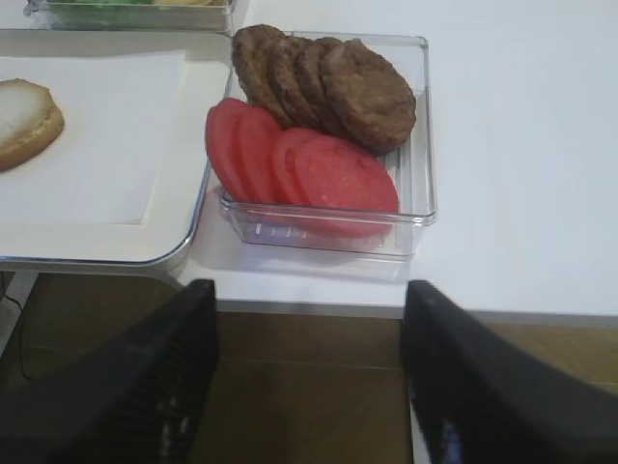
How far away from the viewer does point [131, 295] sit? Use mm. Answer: 1257 millimeters.
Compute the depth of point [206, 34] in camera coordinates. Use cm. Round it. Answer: 45 centimeters.
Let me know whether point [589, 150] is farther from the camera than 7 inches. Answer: Yes.
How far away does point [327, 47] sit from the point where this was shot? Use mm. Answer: 366 millimeters.
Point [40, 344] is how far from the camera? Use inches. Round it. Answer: 48 inches.
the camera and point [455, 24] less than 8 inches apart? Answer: No.
